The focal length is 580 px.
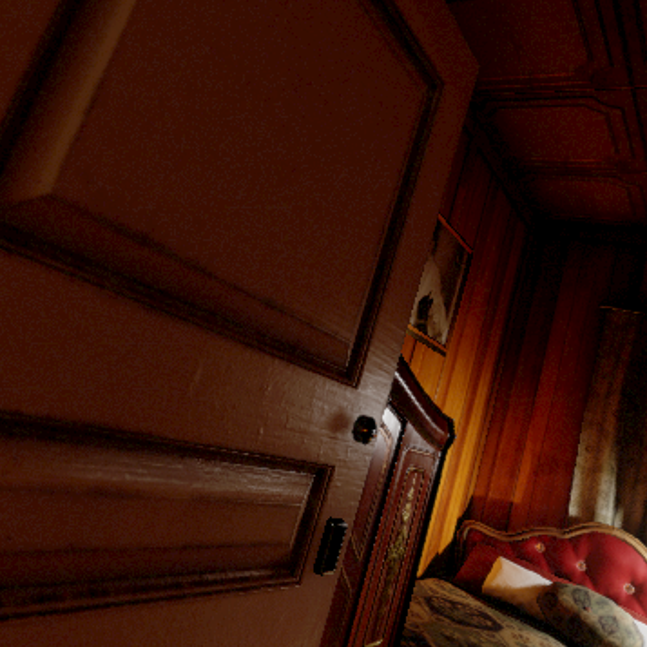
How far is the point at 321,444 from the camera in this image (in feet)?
3.69

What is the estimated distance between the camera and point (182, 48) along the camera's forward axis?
0.66 metres

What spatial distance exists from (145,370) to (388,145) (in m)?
0.66

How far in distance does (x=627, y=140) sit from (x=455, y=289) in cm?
114

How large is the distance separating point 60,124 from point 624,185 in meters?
3.60

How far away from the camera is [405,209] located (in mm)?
1233

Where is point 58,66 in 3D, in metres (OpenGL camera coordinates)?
(-0.28, 0.28, -0.56)

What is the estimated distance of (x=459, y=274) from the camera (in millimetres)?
3321

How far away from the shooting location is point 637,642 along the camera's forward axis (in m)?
3.11

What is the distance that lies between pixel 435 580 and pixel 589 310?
6.42ft

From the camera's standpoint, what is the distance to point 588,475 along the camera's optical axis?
3.77 m

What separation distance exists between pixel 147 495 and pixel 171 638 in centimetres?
24

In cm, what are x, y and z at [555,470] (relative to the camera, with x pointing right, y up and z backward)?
(142, -86, -397)

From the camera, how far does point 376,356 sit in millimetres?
1233

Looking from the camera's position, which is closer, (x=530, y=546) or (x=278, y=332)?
(x=278, y=332)

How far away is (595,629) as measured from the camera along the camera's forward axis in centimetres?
311

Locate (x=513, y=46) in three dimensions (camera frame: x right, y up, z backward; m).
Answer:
(0.83, 1.23, -2.48)

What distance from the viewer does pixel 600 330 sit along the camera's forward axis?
4014 millimetres

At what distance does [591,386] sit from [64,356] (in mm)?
3770

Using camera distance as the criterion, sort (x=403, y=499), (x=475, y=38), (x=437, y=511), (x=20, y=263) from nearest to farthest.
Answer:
(x=20, y=263) → (x=403, y=499) → (x=475, y=38) → (x=437, y=511)

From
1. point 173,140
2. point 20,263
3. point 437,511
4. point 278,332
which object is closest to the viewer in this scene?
point 20,263

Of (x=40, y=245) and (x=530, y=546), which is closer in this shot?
(x=40, y=245)

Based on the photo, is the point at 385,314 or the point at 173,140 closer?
the point at 173,140
